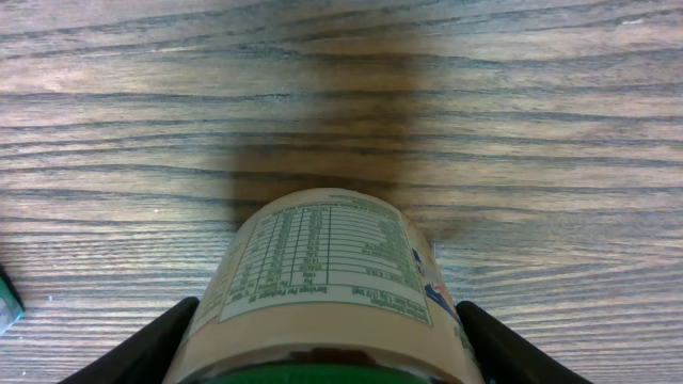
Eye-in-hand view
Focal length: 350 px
What is the Euclidean distance between pixel x=202, y=31 and pixel x=490, y=272, in cm? Roughly 11.5 cm
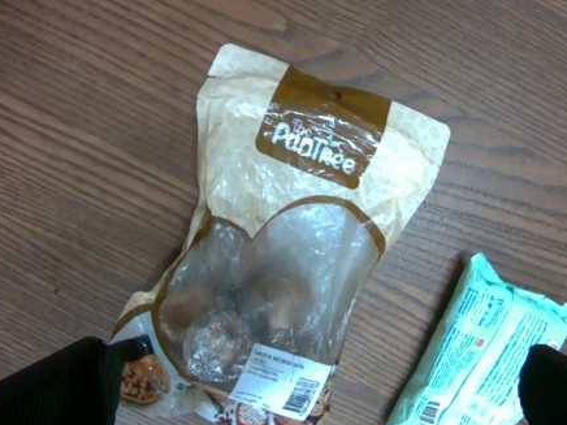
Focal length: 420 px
What is the Euclidean distance between pixel x=474, y=397 and pixel x=301, y=324, in cm? Roughly 12.0 cm
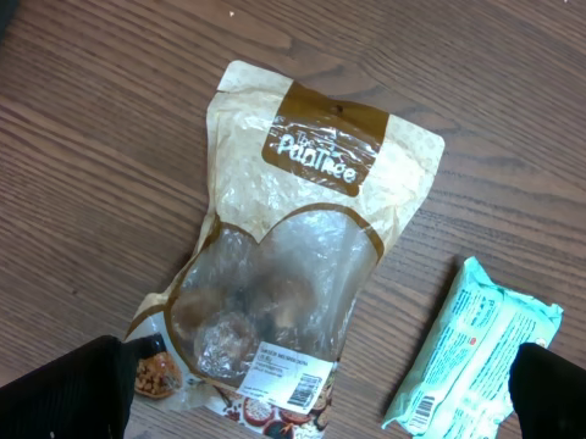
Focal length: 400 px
What is the Euclidean distance between pixel x=408, y=226 and pixel x=14, y=223, in cm? Roughly 26.4 cm
